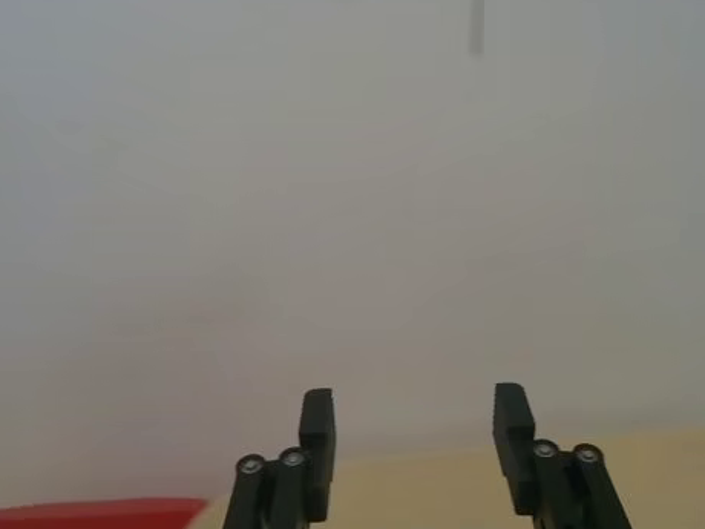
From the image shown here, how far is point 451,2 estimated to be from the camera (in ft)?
1.132

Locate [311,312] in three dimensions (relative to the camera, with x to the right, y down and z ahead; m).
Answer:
(-0.027, 0.032, 0.415)

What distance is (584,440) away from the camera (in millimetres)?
403

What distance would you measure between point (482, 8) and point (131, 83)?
22.3 cm

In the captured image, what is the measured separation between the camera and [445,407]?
1.366 feet

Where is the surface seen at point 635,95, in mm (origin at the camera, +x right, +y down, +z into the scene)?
(163, -97, 339)

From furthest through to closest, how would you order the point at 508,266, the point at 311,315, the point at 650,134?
the point at 311,315 > the point at 508,266 > the point at 650,134

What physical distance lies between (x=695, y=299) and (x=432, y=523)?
21.6 centimetres

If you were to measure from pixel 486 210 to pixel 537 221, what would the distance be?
0.105ft

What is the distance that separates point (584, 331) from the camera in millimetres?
384

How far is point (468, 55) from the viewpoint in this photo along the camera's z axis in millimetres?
351

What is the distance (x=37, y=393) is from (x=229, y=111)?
10.74 inches

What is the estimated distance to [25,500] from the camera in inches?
20.19

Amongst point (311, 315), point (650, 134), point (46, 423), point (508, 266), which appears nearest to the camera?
point (650, 134)

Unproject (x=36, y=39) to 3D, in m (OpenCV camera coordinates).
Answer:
(-0.202, -0.145, 0.398)

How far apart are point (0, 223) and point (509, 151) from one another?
0.355 m

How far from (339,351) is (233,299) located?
81 millimetres

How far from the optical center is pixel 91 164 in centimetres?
41.4

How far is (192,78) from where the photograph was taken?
38.5 cm

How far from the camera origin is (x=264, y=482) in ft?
0.471

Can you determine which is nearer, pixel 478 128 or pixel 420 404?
pixel 478 128

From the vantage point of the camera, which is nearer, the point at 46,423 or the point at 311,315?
the point at 311,315
